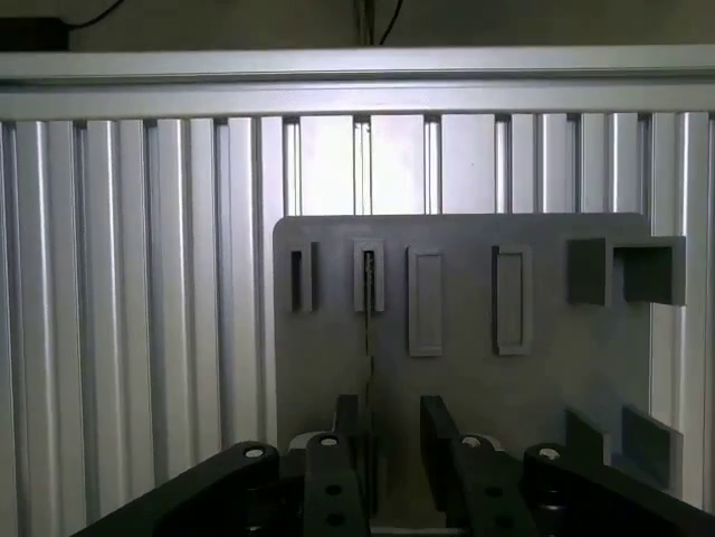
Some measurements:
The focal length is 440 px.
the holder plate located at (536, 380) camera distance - 241 millimeters
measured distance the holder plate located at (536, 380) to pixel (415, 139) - 150 millimeters
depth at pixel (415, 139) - 247 millimeters
